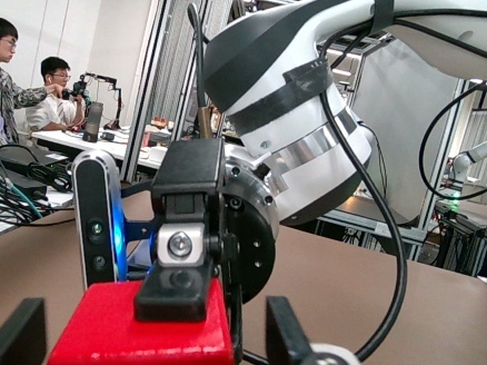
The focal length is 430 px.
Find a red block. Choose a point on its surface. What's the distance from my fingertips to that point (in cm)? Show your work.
Where the fingertips would meet: pixel (155, 310), depth ≈ 16.4 cm
Red block: pixel (116, 362), depth ≈ 12.3 cm
Forward = object depth − fingertip depth = 12.3 − 16.4 = -4.1 cm
Right of the fingertips ≈ -0.9 cm
Down from the fingertips ≈ -0.1 cm
Straight-line distance = √(forward² + right² + down²) = √((-4.1)² + (-0.9)² + (-0.1)²) = 4.2 cm
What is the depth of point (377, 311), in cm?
85.4
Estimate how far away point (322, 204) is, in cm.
37.8
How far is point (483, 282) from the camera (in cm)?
126.7
